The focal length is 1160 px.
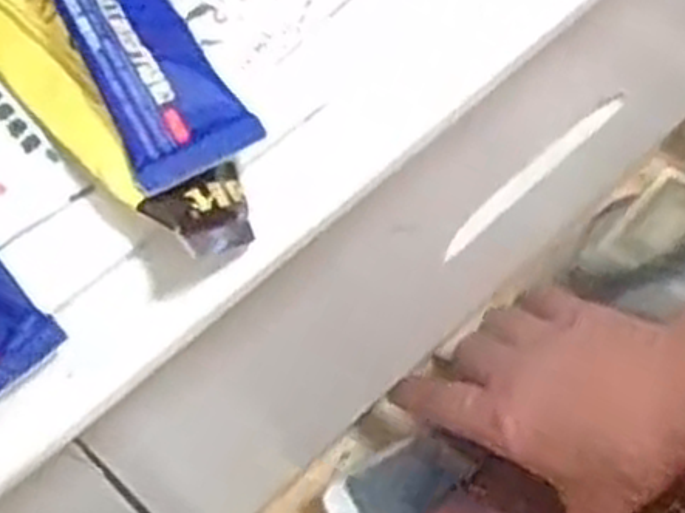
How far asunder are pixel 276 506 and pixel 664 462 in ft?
0.676

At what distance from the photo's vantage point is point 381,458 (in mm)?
539

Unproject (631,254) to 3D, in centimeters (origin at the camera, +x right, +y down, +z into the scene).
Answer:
(14.9, -0.1, 58.5)

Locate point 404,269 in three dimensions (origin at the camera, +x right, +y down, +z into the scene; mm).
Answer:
(31, 6, 569)

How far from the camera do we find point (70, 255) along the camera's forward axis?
0.261 m

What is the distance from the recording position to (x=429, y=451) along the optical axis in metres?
0.538

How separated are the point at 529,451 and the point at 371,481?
0.093 m

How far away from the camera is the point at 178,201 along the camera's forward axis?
0.824ft

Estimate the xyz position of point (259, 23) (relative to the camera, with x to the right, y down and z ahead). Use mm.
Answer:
(-20, -56, 279)

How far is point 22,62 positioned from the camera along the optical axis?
0.918ft

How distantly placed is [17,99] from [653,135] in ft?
1.217

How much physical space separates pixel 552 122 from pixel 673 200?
8.4 centimetres

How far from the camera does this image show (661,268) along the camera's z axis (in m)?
0.563

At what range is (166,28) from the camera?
10.75 inches

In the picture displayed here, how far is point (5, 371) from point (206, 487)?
31.7 cm

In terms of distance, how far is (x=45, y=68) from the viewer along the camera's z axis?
27.7 cm

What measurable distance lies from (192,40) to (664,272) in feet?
1.159

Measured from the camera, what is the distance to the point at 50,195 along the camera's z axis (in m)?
0.267
